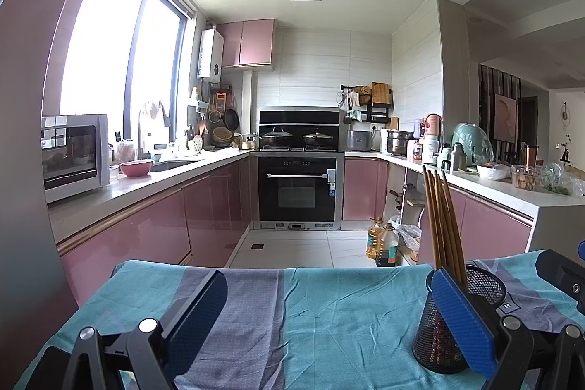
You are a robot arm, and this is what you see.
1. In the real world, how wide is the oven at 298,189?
33.5 in
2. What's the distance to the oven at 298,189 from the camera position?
95.7 in
